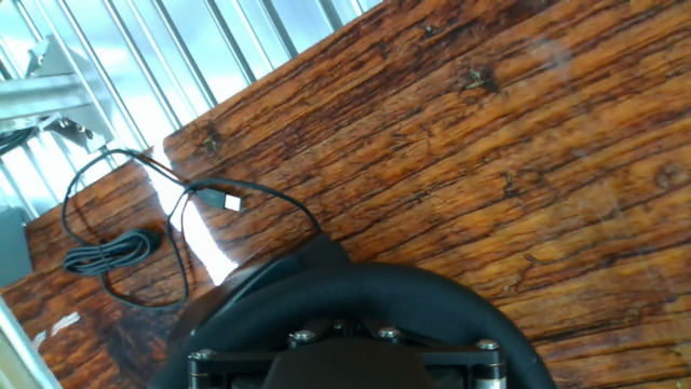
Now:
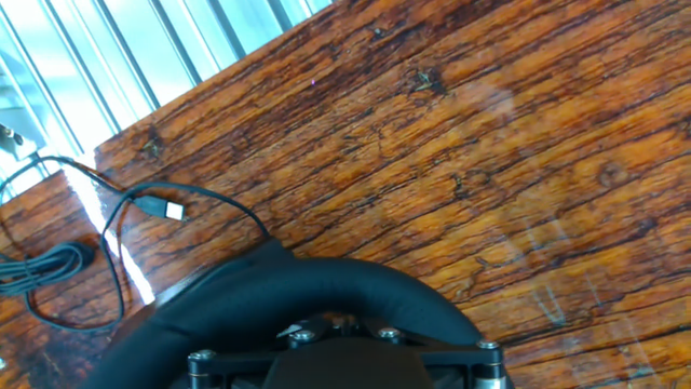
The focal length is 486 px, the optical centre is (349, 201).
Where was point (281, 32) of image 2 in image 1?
[332, 31]
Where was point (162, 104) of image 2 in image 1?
[219, 101]
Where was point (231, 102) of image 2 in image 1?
[284, 100]
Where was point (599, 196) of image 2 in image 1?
[656, 197]
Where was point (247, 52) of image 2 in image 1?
[299, 51]
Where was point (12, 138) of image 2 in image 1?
[83, 133]
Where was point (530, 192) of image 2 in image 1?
[583, 192]
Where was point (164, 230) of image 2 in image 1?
[223, 220]
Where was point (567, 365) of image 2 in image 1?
[614, 361]
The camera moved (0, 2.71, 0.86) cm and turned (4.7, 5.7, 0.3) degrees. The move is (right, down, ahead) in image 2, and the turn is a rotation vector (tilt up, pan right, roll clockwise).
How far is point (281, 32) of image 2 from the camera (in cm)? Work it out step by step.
Match in image 1: (332, 31)
Lens distortion: small
Without the rotation = (332, 31) rotated by (-4.7, -5.7, -0.3) degrees = (283, 74)
Shift in y = 74 - 32 = 42 px
Pixels from centre = 74 - 201 = -127 px
Depth = (focal length × move down - pixels from centre × move ahead) / shift = (486 × 2.71 - (-127) × 0.86) / 42 = (1317.06 - (-109.22)) / 42 = 1426.28 / 42 = 34.0 cm
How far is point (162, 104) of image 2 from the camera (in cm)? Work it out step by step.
Match in image 1: (219, 101)
Lens distortion: small
Without the rotation = (219, 101) rotated by (-4.7, -5.7, -0.3) degrees = (167, 140)
Shift in y = 140 - 104 = 36 px
Pixels from centre = 140 - 201 = -61 px
Depth = (focal length × move down - pixels from centre × move ahead) / shift = (486 × 2.71 - (-61) × 0.86) / 36 = (1317.06 - (-52.46)) / 36 = 1369.52 / 36 = 38.0 cm
